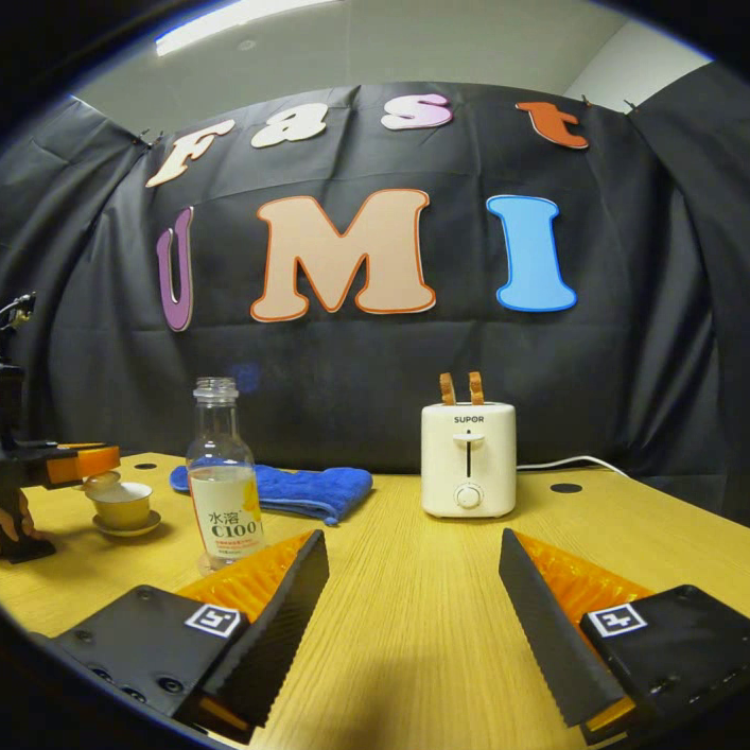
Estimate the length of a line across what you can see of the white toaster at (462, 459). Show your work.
True size ≈ 12.1 cm
Opposite edges: (421, 459), (516, 459)
Apparent size = 516 - 421 = 95 px
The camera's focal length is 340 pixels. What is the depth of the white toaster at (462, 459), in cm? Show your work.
Depth = focal length * true size / apparent size = 340 * 12.1 / 95 = 43.3 cm
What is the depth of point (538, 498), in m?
0.483
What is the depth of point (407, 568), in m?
0.287
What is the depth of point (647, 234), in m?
0.600
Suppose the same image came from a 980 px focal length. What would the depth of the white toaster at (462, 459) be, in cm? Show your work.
Depth = focal length * true size / apparent size = 980 * 12.1 / 95 = 124.8 cm
